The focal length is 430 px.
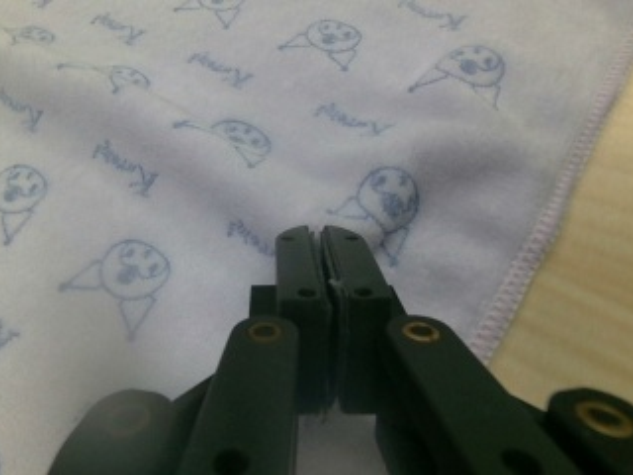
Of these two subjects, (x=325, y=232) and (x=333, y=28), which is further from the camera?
(x=333, y=28)

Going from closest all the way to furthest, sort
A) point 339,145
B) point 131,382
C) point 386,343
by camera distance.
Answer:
point 386,343 < point 131,382 < point 339,145

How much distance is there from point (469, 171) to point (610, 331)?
0.052 meters

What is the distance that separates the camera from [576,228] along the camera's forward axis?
123 mm

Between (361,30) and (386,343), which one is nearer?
(386,343)

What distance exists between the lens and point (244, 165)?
129mm

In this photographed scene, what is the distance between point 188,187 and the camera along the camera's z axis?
0.131m

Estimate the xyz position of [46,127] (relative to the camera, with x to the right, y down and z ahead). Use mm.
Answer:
(-103, -42, 154)

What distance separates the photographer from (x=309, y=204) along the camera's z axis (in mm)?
117

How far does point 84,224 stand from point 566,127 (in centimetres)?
14.2

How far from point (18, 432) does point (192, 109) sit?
11.2 centimetres

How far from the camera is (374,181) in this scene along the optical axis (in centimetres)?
11.5

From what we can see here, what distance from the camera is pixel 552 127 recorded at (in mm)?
123

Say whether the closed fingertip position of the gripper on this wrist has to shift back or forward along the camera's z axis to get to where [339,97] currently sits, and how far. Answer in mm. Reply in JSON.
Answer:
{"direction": "forward", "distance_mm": 35}

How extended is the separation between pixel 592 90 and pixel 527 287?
67 millimetres

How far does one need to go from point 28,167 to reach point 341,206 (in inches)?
4.53

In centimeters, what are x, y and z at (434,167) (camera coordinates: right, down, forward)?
(3.0, -1.8, 11.5)

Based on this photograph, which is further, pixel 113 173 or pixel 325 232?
pixel 113 173

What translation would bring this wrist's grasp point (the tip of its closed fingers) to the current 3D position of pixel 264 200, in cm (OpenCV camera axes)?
(-1.3, -1.9, 0.7)

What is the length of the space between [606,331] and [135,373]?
0.376 ft

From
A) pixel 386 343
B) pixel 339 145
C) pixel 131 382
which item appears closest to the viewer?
pixel 386 343

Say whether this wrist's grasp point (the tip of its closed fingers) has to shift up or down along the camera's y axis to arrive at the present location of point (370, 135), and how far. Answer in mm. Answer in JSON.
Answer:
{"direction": "up", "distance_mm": 39}

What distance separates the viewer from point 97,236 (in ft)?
0.405

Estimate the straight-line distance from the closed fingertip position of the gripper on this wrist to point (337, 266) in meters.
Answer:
0.025

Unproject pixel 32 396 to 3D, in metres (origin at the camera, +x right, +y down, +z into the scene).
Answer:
(-0.068, 0.038, 0.096)

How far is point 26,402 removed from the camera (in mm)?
95

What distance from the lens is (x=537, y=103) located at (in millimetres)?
129
